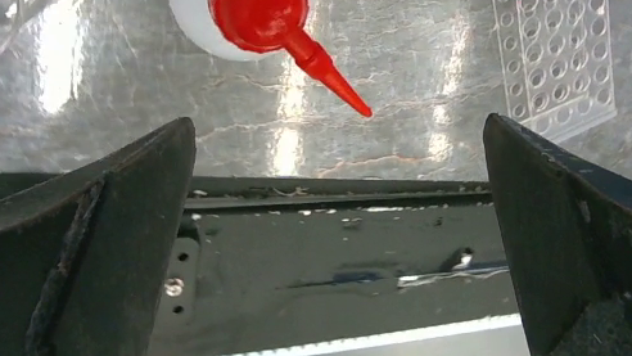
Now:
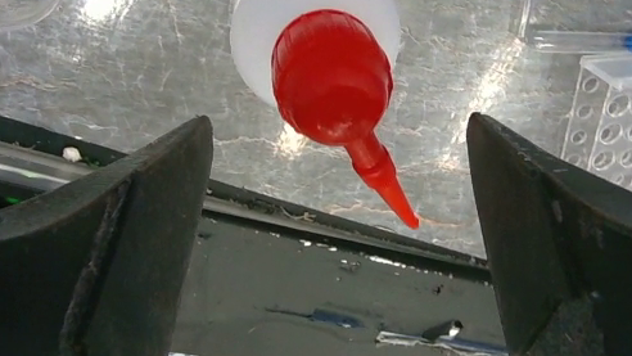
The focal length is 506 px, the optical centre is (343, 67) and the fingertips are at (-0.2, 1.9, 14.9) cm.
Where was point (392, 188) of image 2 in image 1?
[333, 75]
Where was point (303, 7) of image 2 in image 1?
out of view
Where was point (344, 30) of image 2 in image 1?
out of view
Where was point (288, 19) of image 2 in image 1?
out of view
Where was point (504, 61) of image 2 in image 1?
out of view
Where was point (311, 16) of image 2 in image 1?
out of view
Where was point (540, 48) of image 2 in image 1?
out of view
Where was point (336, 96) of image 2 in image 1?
[261, 1]
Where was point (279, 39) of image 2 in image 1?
out of view
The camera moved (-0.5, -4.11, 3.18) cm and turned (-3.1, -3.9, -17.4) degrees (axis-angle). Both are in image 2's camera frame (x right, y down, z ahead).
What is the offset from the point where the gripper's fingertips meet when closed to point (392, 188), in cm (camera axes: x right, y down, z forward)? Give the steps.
In image 1: (333, 75)
Lens distortion: small
Corrected for the turn = (333, 75) rotated by (3.1, 3.9, 17.4) degrees = (369, 50)
Disparity in y = 50 - 188 = -138 px
Pixels from centre = 50 - 67 = -17 px
Depth = (focal length * move down - pixels from centre * move ahead) / disparity = (506 * (-4.11) - (-17) * 3.18) / (-138) = (-2079.66 - (-54.06)) / (-138) = -2025.6 / (-138) = 14.7 cm
Right of the camera = (x - centre x) * depth / focal length = (392 - 343) * 14.7 / 506 = 1.4 cm
Down from the camera = (y - centre y) * depth / focal length = (188 - 67) * 14.7 / 506 = 3.5 cm
From the fingertips = (right, down, depth) - fingertips = (1.4, 3.5, 14.7) - (-0.2, 1.9, 14.9) = (1.6, 1.6, -0.2) cm
Between the fingers? yes
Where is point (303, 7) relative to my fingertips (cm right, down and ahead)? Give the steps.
In image 1: out of view, so can't triangulate
Estimated depth ~ 15.3 cm
Right of the camera = (x - centre x) * depth / focal length = (303 - 343) * 15.3 / 506 = -1.2 cm
Down from the camera = (y - centre y) * depth / focal length = (7 - 67) * 15.3 / 506 = -1.8 cm
From the fingertips = (right, down, depth) - fingertips = (-1.2, -1.8, 15.3) - (-0.2, 1.9, 14.9) = (-1.0, -3.7, 0.4) cm
Between the fingers? no
